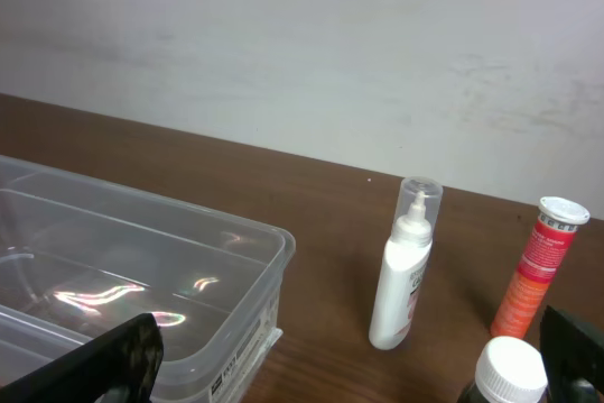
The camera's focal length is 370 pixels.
Q1. Before grasping the white bottle, should you move the gripper right? (Y/N)
A1. Y.

Q2. what in-plane offset gets the end effector aligned with the white cap at (510,378) in the wrist cam view
A2. Right: 79 millimetres / down: 72 millimetres.

Q3. From the fingertips, how far forward (along the gripper axis) is the white bottle?
A3. Around 157 millimetres.

Q4. What forward distance along the gripper's axis separates the fingertips from the white cap at (510,378)?
A4. Around 45 millimetres.

